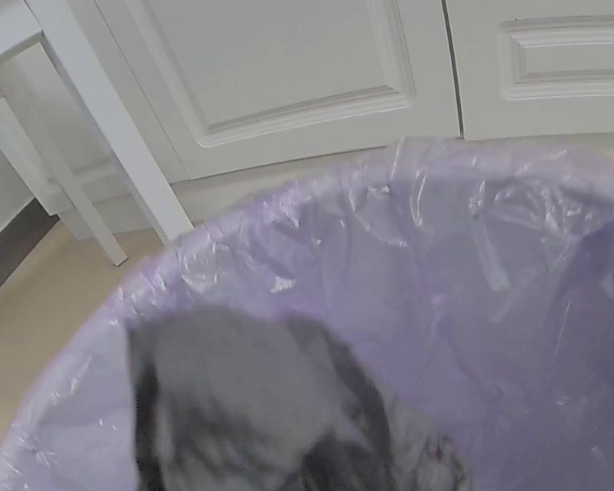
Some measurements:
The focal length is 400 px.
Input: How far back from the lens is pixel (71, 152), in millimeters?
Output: 641 mm
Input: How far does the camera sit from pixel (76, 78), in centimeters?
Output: 25.2 cm
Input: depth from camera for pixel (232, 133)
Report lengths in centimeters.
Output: 55.3 cm
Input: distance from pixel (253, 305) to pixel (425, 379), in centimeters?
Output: 7.9 cm
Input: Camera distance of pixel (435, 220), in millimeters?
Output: 136 mm
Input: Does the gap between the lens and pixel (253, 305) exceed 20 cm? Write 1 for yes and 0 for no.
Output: 0
